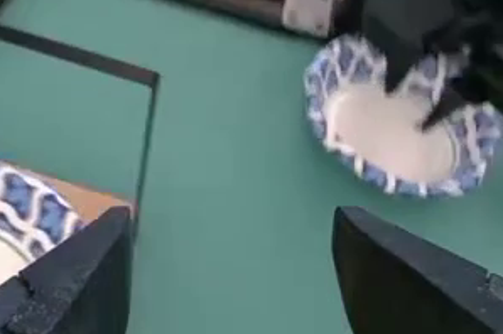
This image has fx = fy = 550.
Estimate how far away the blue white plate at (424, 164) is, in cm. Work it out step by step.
Actual size ≈ 17.9 cm
Edges: (305, 99), (496, 143)
Size in the image = √((496 − 305)² + (143 − 99)²) = 196 px
Distance from the camera = focal length × actual size ÷ size in the image = 550 × 17.9 ÷ 196 = 50.2 cm
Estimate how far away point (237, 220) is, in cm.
45.4
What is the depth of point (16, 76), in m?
0.52
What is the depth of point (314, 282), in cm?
43.0
